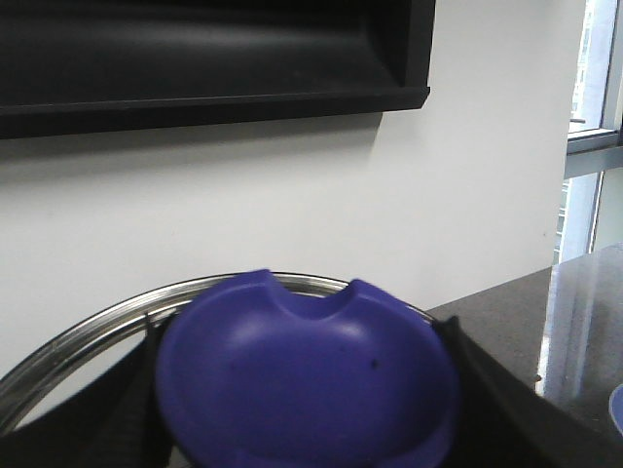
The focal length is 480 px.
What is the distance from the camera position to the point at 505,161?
72.0 cm

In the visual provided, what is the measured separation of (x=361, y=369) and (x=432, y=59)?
1.848 feet

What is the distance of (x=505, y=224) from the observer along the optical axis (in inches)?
29.95

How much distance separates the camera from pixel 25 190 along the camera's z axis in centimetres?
41.0

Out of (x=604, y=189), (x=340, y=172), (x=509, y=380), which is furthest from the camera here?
(x=604, y=189)

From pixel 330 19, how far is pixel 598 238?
5.111ft

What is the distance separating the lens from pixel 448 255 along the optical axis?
0.710m

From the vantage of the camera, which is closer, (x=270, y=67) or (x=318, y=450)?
(x=318, y=450)

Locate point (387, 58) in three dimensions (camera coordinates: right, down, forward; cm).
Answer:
(7.9, -16.4, 50.5)

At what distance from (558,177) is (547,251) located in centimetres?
13.0

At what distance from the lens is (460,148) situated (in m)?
0.665

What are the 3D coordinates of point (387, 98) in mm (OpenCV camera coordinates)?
(77, -118, 490)

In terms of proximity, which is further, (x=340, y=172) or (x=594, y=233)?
(x=594, y=233)

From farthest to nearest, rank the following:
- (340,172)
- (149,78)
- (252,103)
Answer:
(340,172) → (252,103) → (149,78)

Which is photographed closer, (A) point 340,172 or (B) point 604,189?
(A) point 340,172

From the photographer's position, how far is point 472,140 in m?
0.674

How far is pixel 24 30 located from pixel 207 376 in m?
0.361

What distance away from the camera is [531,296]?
2.419 feet

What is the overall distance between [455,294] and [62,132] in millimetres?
589

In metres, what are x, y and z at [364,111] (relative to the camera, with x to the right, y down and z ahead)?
(0.053, -0.104, 0.487)

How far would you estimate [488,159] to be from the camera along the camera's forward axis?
0.701m

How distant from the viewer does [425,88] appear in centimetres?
50.8

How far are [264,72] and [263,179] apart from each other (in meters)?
0.124
